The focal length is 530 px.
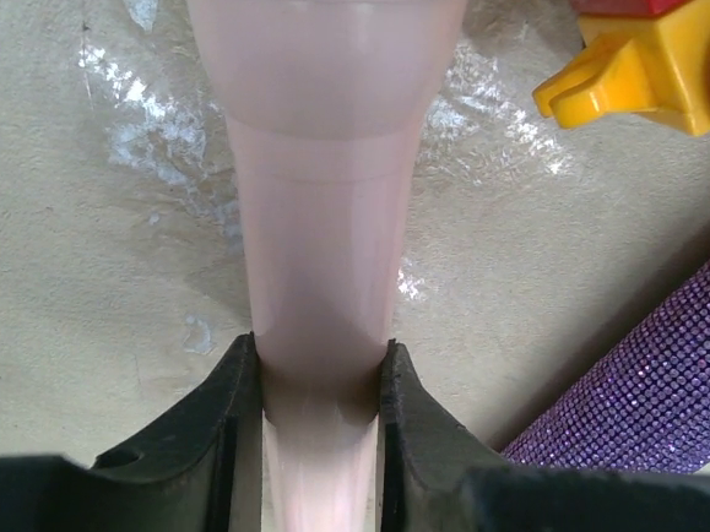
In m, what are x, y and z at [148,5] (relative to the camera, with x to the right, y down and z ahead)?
(-0.043, -0.054, 0.108)

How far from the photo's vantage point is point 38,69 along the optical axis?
0.11m

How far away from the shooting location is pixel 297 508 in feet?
0.49

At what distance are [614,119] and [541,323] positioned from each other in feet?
0.21

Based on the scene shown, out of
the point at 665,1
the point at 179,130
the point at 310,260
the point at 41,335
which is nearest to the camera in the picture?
the point at 665,1

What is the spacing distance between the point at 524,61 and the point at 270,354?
8.7 cm

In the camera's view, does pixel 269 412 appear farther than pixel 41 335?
No

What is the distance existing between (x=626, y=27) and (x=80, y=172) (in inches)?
4.70

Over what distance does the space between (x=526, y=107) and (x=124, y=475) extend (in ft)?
0.37

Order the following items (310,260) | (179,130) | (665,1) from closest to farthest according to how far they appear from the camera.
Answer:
1. (665,1)
2. (310,260)
3. (179,130)

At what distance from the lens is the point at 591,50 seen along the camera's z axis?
91 millimetres

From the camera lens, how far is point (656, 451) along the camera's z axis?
5.66 inches

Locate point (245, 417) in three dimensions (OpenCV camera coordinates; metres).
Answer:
(-0.023, 0.032, 0.111)

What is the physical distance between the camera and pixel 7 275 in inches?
5.59

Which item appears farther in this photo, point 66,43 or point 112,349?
point 112,349

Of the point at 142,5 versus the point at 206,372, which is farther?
the point at 206,372

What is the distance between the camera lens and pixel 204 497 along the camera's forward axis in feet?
0.27

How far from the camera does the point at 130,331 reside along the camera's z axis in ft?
0.51

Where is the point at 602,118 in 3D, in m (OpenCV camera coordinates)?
(0.060, -0.036, 0.127)

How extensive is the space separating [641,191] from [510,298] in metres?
0.04

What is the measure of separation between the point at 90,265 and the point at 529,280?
12.3 cm

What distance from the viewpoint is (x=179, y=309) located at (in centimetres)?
15.2

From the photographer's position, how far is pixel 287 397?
0.12 metres
